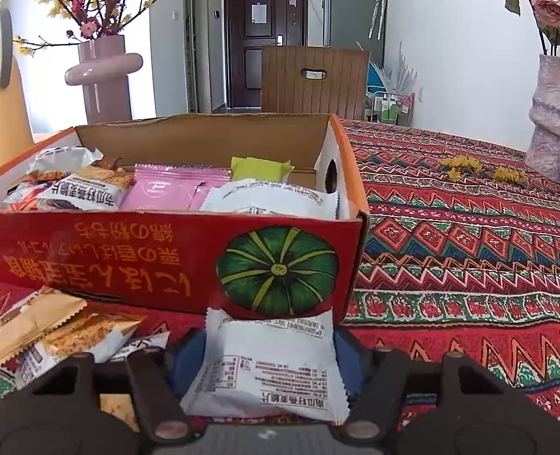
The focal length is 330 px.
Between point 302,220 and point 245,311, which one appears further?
point 245,311

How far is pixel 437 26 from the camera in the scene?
1308mm

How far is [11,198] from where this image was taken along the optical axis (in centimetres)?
18.9

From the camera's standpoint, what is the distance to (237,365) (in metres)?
0.112

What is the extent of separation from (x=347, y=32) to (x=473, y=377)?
313.8 cm

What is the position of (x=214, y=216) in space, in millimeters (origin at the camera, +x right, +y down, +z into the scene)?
(-28, -5, 138)

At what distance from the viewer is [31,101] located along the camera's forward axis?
2.508 meters

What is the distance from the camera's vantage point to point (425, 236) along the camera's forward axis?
257mm

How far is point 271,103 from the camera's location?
1151 millimetres

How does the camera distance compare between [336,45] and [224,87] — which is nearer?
[336,45]

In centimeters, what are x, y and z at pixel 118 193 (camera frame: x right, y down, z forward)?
(-10.4, -2.4, 19.3)

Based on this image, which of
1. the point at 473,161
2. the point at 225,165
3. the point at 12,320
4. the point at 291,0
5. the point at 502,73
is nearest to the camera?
the point at 12,320

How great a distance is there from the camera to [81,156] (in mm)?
238

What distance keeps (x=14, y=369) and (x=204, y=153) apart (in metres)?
0.290

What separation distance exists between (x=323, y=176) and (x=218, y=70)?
4.252 metres

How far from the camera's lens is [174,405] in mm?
59

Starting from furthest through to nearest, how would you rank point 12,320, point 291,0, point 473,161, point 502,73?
point 291,0 > point 502,73 > point 473,161 > point 12,320

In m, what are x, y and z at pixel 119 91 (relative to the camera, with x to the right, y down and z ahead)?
(-0.280, -0.249, 0.492)

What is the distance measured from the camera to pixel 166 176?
216 millimetres

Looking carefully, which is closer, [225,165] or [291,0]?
[225,165]

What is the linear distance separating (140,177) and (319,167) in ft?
0.628

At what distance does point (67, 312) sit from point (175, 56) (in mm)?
3348

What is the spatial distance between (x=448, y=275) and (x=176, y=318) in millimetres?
188
